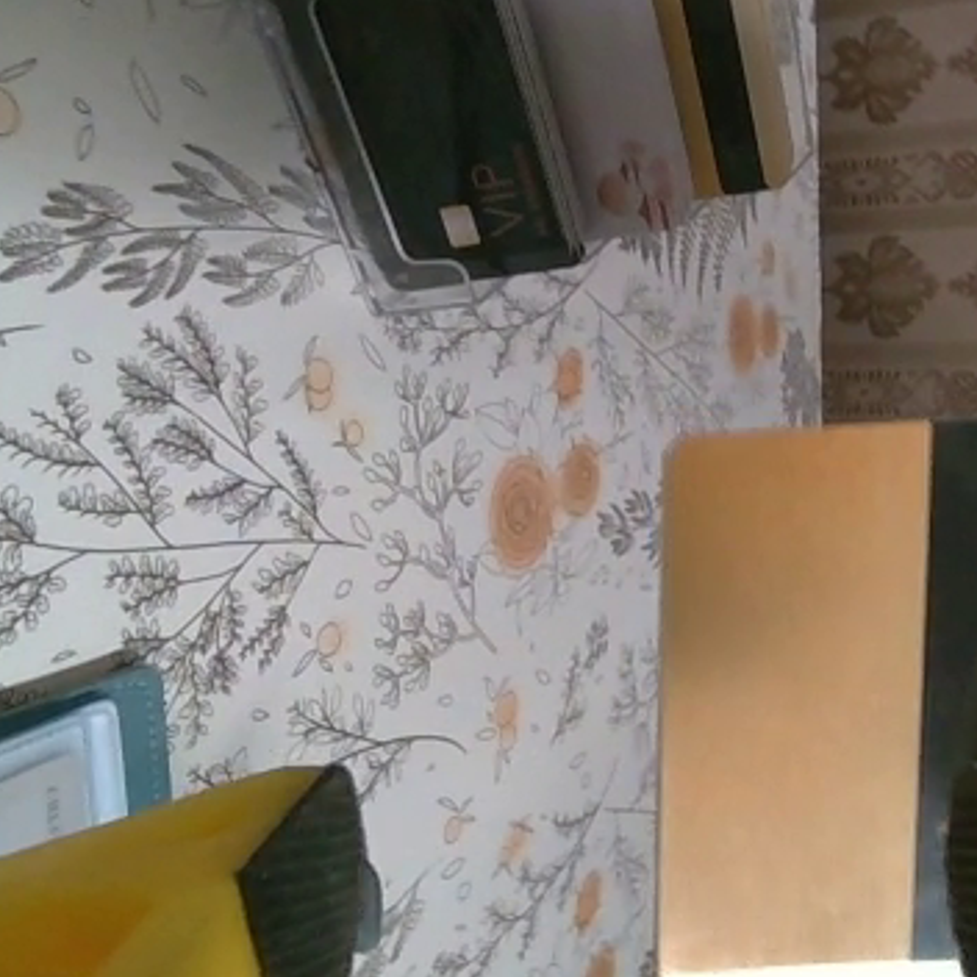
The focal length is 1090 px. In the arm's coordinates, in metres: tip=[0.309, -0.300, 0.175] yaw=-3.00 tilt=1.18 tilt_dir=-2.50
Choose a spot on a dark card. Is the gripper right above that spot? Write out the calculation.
Dark card: at (431, 84)
Spot straight below the gripper: left of the image
Offset right in the image ≈ 0.131 m
Offset up in the image ≈ 0.118 m
Image right, in the arm's axes = (cos(yaw), sin(yaw)) = (cos(-3.00), sin(-3.00)) = (-0.990, -0.141)
Image up, in the arm's axes = (-sin(yaw), cos(yaw)) = (0.141, -0.990)
Move = offset right × image right + offset up × image up = 0.131 × (-0.990, -0.141) + 0.118 × (0.141, -0.990) = (-0.113, -0.135) m
Goal = tip + move = (0.309, -0.300) + (-0.113, -0.135) = (0.196, -0.435) m
Distance to move = √((-0.113)² + (-0.135)²) = 0.176 m
Lined up (within 0.02 m)? 0.176 ≥ 0.02, so no
